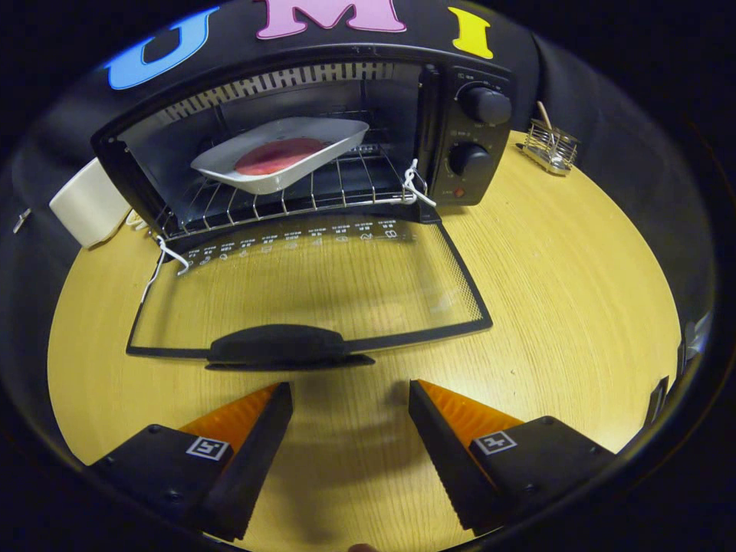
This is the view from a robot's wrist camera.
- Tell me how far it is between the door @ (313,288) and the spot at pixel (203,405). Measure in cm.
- 14.9 centimeters
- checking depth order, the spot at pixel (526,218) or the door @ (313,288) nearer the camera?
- The door @ (313,288)
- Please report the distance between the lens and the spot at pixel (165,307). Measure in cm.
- 18.8 centimeters
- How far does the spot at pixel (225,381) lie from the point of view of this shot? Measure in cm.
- 15.6 centimeters
